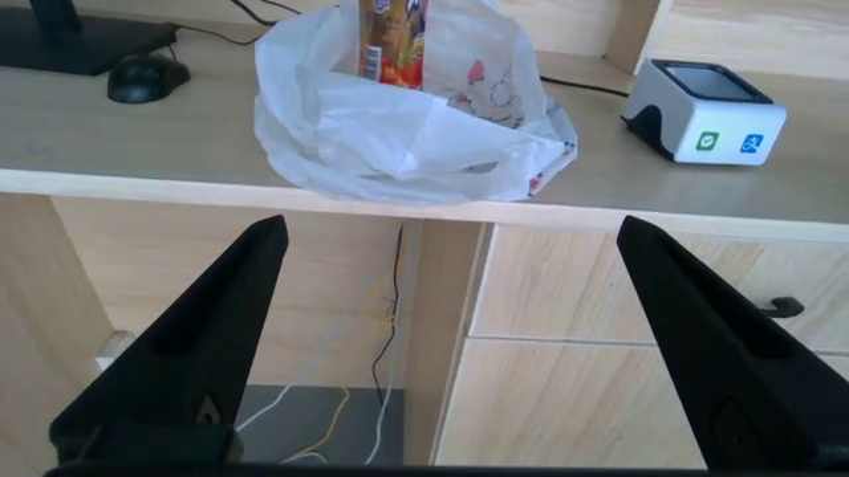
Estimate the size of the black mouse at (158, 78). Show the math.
True span ≈ 7.7 cm
Endpoints: (109, 78), (189, 78)
Span in the image = 189 - 109 = 80 px
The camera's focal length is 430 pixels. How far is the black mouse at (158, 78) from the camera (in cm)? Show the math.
Distance from the camera = focal length · true span / span in the image = 430 · 7.7 / 80 = 41.4 cm
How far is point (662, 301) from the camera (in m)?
0.108
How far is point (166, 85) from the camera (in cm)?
43.7
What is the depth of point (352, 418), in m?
1.166
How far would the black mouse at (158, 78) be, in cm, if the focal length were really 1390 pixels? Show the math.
Distance from the camera = focal length · true span / span in the image = 1390 · 7.7 / 80 = 133.8 cm
